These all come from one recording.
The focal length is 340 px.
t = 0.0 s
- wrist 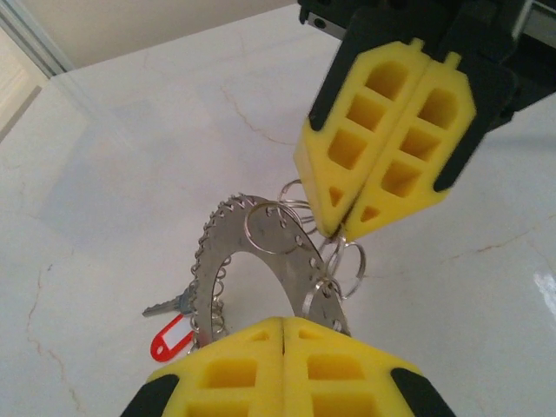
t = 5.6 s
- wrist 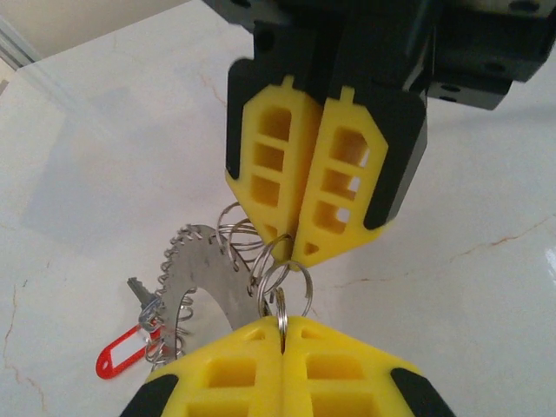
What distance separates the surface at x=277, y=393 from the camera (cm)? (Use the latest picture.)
5.8

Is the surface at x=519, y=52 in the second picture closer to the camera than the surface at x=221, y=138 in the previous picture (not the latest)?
yes

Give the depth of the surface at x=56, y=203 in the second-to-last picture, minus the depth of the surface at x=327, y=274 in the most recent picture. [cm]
16.7

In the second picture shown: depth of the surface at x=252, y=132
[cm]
10.6

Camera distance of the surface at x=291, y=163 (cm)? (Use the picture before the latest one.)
30.3

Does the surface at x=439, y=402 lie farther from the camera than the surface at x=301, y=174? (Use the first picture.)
no

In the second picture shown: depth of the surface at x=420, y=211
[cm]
20.8

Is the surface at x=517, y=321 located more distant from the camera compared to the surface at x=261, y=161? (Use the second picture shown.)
yes

